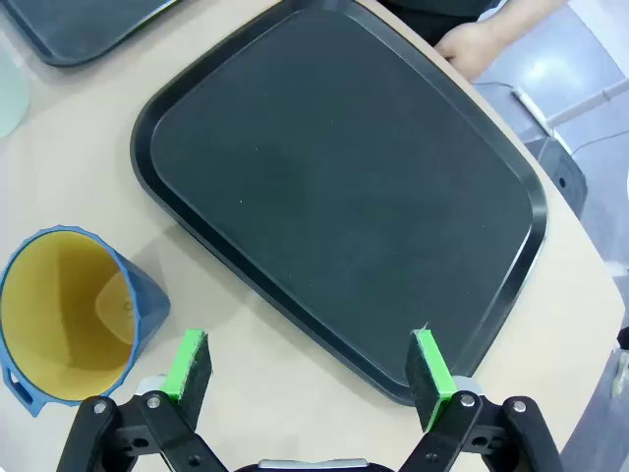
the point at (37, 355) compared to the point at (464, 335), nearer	point at (37, 355)
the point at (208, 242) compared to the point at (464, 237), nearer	point at (208, 242)
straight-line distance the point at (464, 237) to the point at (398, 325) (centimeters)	10.0
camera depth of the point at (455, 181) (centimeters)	30.3
